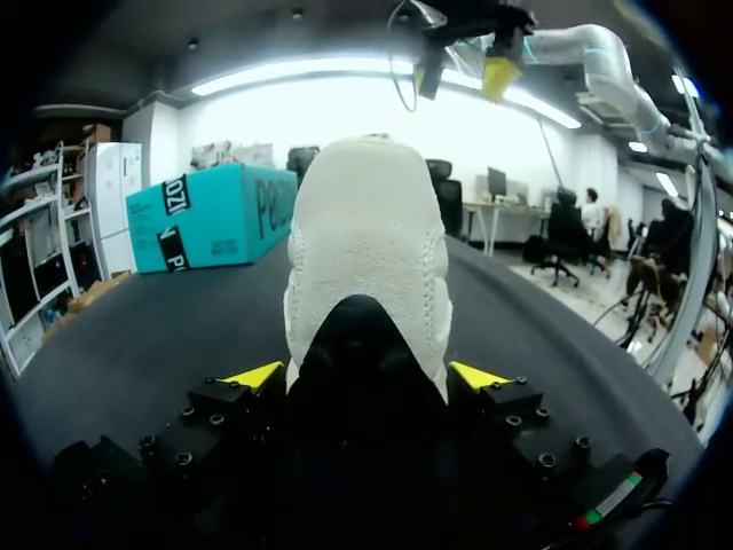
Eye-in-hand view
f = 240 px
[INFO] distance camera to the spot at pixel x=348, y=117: 251.2 centimetres
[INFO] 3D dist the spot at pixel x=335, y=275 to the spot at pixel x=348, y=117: 317.8 centimetres
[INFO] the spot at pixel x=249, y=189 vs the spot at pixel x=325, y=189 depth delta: 23.7 centimetres
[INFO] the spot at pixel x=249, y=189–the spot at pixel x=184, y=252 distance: 15.4 centimetres
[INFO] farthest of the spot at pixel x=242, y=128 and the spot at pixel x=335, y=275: the spot at pixel x=242, y=128
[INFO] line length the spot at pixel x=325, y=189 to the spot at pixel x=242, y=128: 347.8 centimetres
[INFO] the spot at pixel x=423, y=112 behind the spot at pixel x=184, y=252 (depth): 222.0 centimetres
